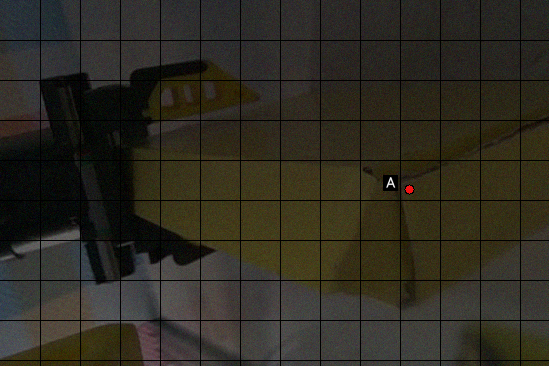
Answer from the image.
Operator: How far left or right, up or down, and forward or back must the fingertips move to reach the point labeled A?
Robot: Right by 25 mm; up by 9 mm; forward by 38 mm.
